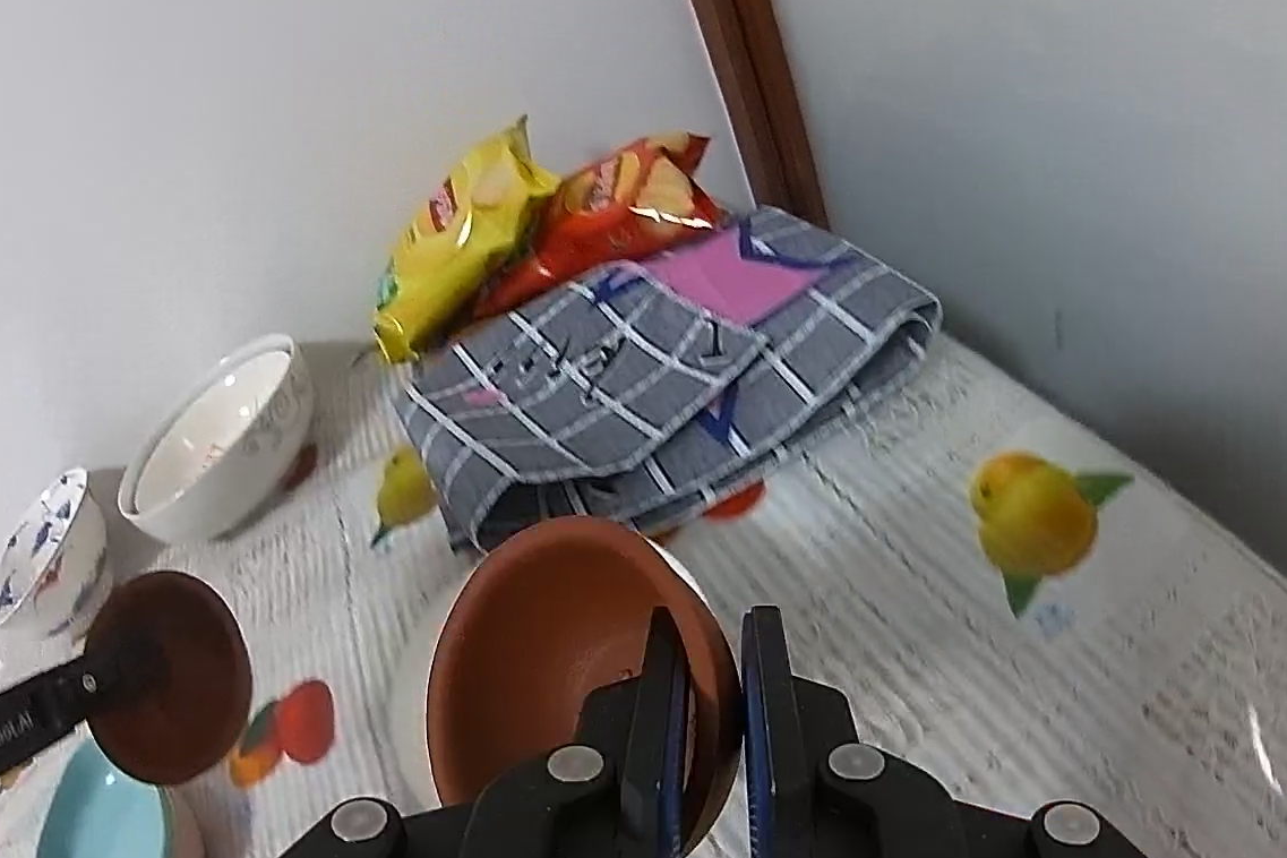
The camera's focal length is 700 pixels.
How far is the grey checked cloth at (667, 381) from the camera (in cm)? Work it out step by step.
Physical span ≈ 24.4 cm
Endpoints: (437, 494), (895, 271)
Span in the image = √((895 - 437)² + (494 - 271)²) = 509 px
Distance from the camera = focal length × physical span / span in the image = 700 × 24.4 / 509 = 33.6 cm
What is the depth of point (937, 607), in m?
0.256
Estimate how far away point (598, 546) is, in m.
0.120
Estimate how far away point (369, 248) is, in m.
0.525
